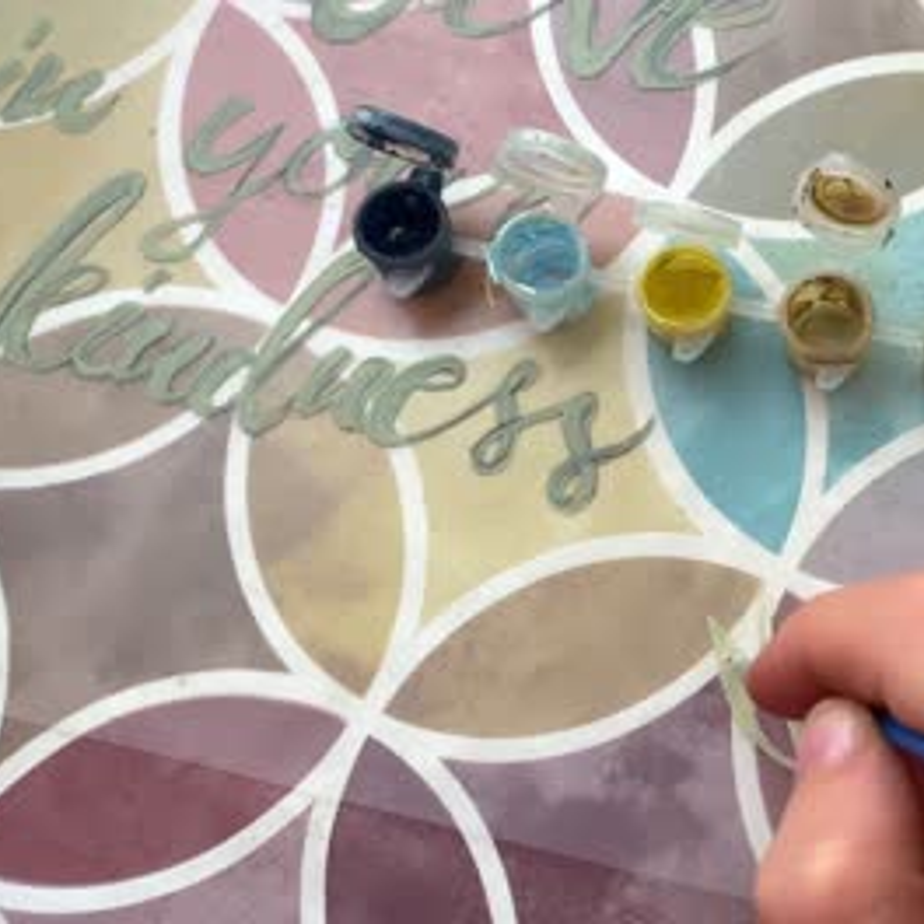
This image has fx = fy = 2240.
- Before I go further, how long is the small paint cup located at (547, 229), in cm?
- around 5 cm
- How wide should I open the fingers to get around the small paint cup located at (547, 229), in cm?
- around 2 cm
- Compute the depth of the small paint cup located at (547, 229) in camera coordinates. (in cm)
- around 52 cm
